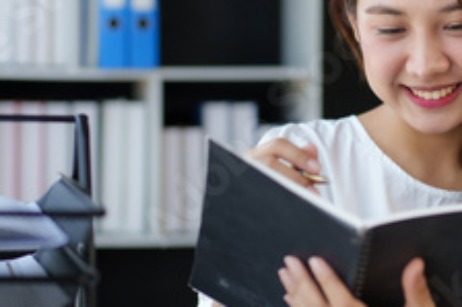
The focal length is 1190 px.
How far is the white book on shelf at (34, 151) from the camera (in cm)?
287.7
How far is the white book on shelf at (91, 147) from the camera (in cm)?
296.1
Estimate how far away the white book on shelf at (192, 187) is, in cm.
301.6
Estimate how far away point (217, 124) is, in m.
3.05
